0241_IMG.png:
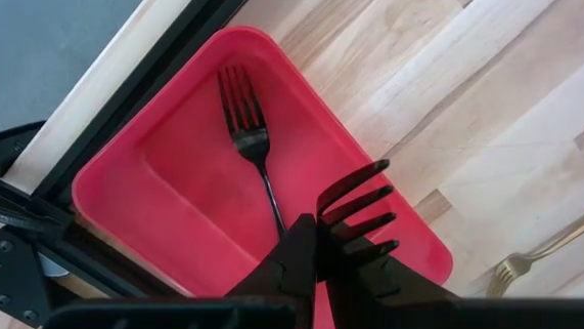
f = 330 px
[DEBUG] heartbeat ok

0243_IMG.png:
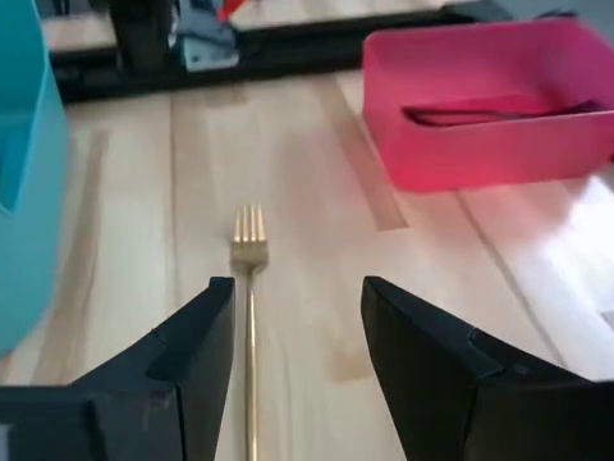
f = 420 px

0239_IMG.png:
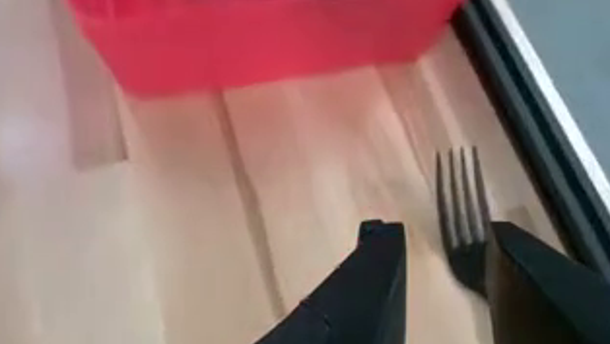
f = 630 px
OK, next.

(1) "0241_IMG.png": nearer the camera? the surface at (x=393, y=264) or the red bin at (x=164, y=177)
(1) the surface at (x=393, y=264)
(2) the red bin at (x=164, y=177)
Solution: (1)
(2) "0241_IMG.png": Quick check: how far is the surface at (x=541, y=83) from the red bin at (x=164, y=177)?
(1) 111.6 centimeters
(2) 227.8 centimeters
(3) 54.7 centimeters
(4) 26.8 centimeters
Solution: (4)
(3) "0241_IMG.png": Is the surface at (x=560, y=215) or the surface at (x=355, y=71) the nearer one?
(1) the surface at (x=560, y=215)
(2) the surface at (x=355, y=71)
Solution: (2)
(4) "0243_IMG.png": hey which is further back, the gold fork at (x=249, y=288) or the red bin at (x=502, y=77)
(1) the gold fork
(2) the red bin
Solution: (2)
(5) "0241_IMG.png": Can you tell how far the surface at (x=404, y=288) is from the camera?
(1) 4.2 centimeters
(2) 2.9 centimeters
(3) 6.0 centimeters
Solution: (3)
